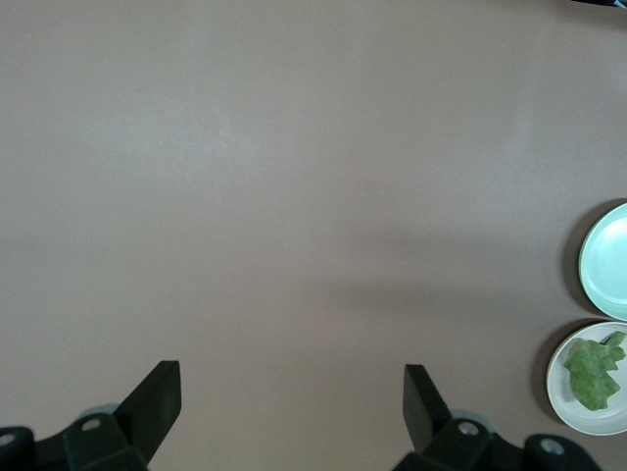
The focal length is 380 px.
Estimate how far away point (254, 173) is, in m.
0.59
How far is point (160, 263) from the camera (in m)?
0.61
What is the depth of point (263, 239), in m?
0.61
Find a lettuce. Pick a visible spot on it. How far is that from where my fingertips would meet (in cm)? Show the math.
Where the fingertips would meet: at (292, 383), depth ≈ 16.4 cm
Lettuce: at (594, 367), depth ≈ 59.7 cm
Forward = object depth − fingertip depth = 59.7 − 16.4 = 43.3 cm
Right of the fingertips ≈ 45.1 cm
Down from the fingertips ≈ 14.0 cm
Straight-line distance = √(forward² + right² + down²) = √(43.3² + 45.1² + 14.0²) = 64.1 cm
